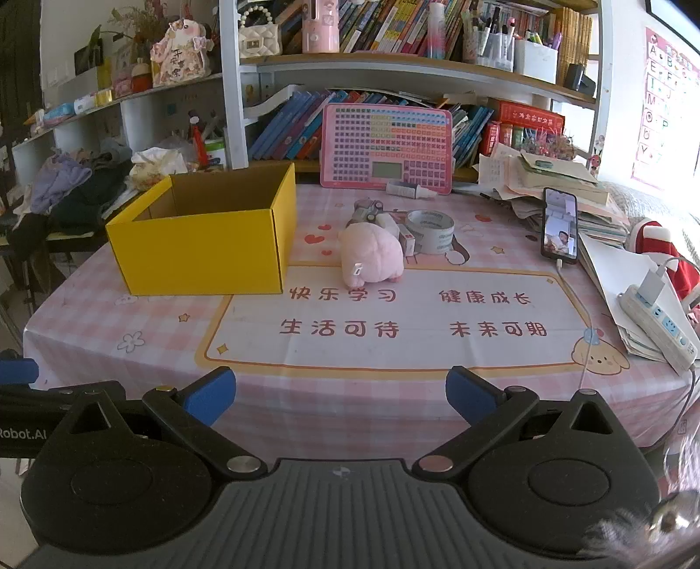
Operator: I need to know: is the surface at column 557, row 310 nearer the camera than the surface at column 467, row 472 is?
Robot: No.
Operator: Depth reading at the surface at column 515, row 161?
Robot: 65.3 cm.
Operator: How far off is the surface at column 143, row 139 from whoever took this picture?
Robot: 85.6 cm.
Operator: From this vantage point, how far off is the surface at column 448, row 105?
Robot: 71.7 cm.
